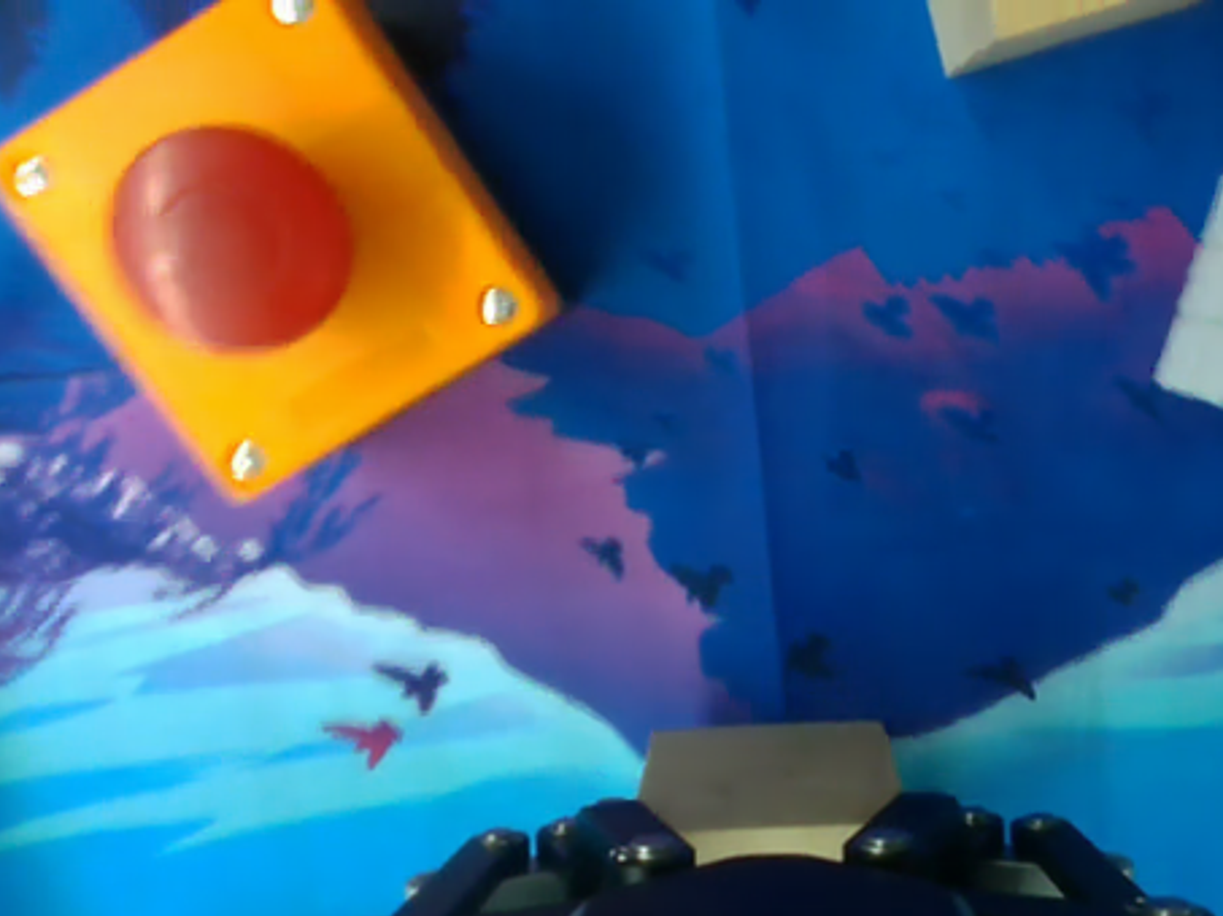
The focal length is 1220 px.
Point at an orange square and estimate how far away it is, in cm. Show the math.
Pixel: (306, 82)
Edges: (108, 344), (437, 122)
Size in the image = sqrt((437 - 108)^2 + (344 - 122)^2) = 397 px
Physical size ≈ 7.6 cm
Depth = focal length * physical size / size in the image = 1220 * 7.6 / 397 = 23.4 cm
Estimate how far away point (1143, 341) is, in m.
0.310
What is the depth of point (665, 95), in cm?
29.2
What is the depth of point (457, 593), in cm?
31.1
